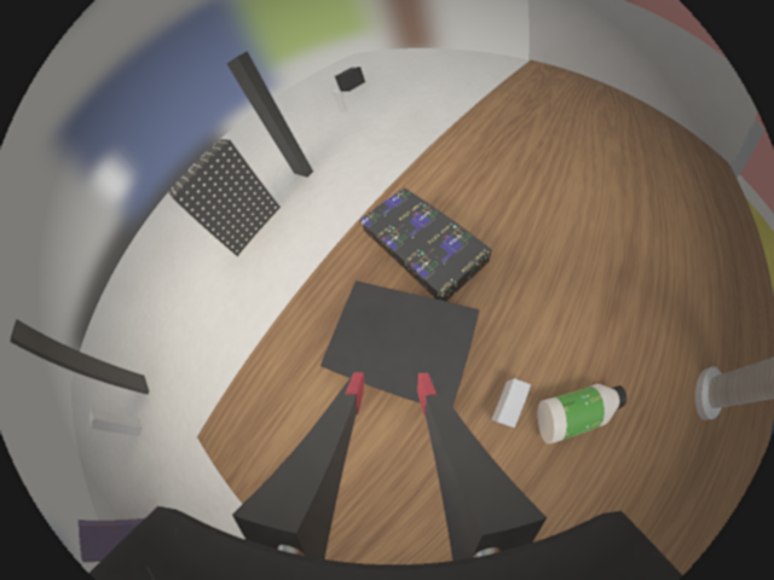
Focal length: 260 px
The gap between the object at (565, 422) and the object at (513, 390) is 1.0 inches.
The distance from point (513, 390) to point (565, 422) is 2.8 inches.
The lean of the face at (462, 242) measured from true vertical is 90 deg.
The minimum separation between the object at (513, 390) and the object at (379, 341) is 2.0 inches.
